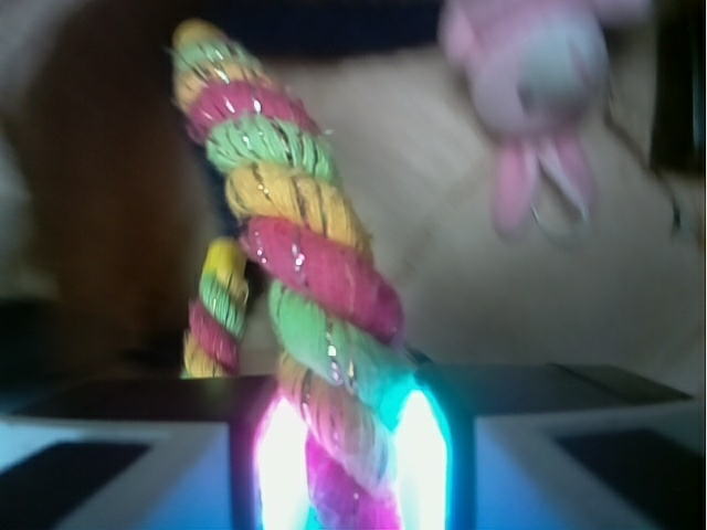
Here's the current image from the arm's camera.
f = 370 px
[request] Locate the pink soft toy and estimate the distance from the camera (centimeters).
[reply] 529,77, 9.6 centimetres
